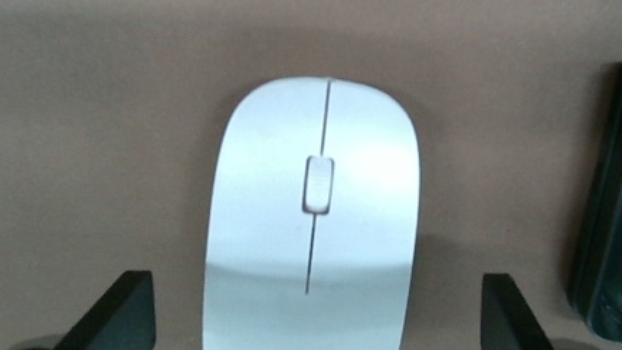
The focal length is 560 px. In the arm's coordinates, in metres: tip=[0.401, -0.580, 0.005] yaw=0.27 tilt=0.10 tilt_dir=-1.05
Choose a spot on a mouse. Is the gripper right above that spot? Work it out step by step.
Mouse: at (313, 264)
Where the gripper would land: (317, 306)
Gap right in the image ≈ -0.001 m
Gap up in the image ≈ 0.017 m
Image right, in the arm's axes = (cos(yaw), sin(yaw)) = (cos(0.27), sin(0.27)) = (0.964, 0.267)
Image up, in the arm's axes = (-sin(yaw), cos(yaw)) = (-0.267, 0.964)
Move = gap right × image right + gap up × image up = -0.001 × (0.964, 0.267) + 0.017 × (-0.267, 0.964) = (-0.006, 0.016) m
Goal = tip + move = (0.401, -0.580) + (-0.006, 0.016) = (0.395, -0.564) m
Distance to move = √((-0.006)² + 0.016²) = 0.017 m
Lined up (within 0.02 m)? 0.017 < 0.02, so yes
